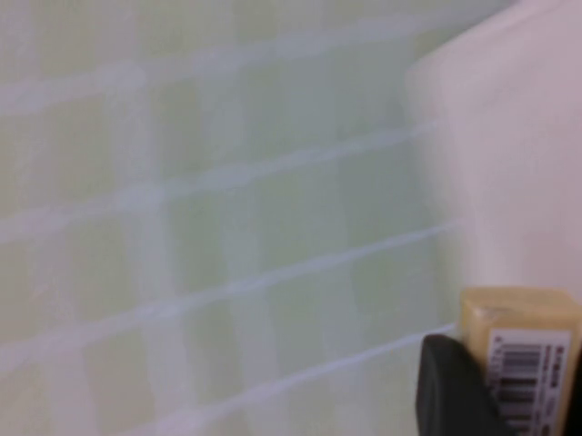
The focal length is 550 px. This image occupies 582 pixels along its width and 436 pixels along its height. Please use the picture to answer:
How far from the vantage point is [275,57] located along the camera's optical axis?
258mm

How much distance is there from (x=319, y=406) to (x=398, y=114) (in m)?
0.150

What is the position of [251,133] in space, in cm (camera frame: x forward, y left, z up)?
(25.8, 1.8, 4.5)

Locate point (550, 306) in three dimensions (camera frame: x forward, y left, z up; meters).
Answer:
(0.113, -0.053, -0.016)

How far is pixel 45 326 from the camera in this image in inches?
9.45

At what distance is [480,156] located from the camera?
255 mm

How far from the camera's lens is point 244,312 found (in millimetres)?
261

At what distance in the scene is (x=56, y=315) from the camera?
0.792 feet

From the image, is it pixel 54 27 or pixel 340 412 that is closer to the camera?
pixel 54 27

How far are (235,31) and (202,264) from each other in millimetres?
109

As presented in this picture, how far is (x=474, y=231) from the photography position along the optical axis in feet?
0.883

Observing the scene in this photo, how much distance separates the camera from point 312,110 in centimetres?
26.4

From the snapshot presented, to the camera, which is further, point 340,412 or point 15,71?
point 340,412

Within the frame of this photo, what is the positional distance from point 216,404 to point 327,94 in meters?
0.156

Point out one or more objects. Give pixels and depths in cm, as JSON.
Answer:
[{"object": "eraser", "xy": [519, 319], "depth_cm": 10.9}]

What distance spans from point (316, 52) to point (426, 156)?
0.075 meters

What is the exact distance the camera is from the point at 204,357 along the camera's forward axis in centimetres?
25.7
